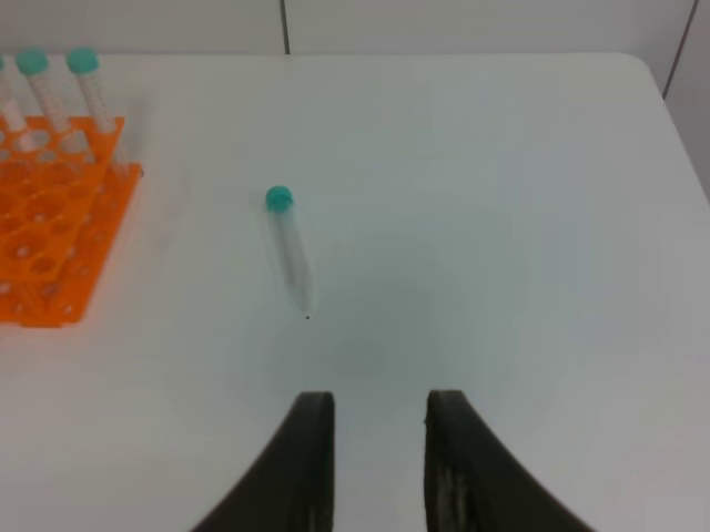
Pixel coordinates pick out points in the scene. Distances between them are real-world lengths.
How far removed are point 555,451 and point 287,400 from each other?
1.144 feet

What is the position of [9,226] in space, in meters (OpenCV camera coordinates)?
(-0.236, -0.027, 0.462)

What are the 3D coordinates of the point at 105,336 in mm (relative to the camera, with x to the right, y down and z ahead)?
(-172, 47, 465)

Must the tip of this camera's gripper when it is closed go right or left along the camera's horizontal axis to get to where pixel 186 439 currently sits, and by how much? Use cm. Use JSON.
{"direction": "left", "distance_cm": 10.6}

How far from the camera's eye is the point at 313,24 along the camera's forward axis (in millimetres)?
675

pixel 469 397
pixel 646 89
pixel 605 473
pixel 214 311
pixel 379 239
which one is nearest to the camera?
pixel 605 473

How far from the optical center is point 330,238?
20.63 inches

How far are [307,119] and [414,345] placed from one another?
26.9 centimetres

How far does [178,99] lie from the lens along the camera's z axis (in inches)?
25.57

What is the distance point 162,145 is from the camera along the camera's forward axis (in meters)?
0.602

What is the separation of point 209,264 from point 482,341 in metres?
0.209

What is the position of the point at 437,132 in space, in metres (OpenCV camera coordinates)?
(0.072, -0.122, 0.612)

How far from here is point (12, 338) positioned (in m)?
0.464

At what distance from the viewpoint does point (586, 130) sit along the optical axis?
0.612 metres

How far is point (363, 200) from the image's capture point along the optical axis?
55.3 cm

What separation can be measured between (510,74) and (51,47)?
0.477 m

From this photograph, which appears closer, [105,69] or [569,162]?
[569,162]

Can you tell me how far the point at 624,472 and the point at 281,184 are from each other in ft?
1.101

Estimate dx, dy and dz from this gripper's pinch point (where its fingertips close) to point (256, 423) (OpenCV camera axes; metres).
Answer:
(-0.064, 0.066, 0.294)

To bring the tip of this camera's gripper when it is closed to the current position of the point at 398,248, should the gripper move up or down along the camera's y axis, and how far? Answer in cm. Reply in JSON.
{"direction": "up", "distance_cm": 4.4}

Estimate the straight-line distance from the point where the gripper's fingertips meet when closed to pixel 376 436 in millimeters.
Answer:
302

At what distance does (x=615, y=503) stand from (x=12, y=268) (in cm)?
43.3

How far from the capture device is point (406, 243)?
520mm

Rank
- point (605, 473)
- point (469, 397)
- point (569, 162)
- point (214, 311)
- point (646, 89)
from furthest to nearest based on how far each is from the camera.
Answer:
1. point (646, 89)
2. point (569, 162)
3. point (214, 311)
4. point (469, 397)
5. point (605, 473)

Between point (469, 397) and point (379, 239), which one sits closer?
point (469, 397)

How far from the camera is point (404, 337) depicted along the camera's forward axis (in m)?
0.461
